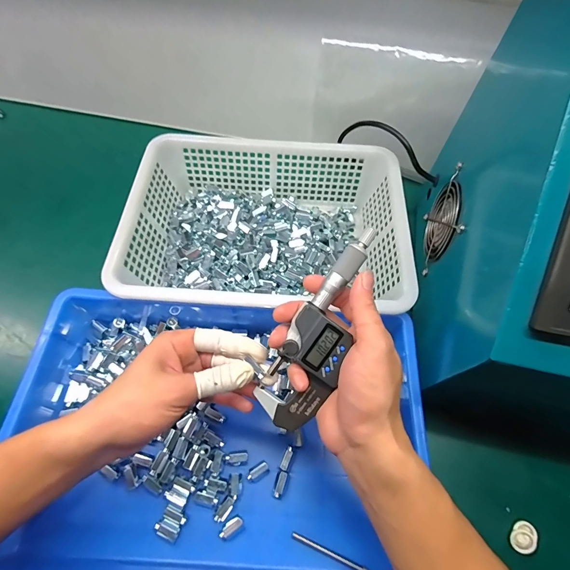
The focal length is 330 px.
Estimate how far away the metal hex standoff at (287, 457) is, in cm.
32.1
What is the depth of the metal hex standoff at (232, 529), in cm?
29.5
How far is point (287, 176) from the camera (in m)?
0.363
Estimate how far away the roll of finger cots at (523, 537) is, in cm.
30.3
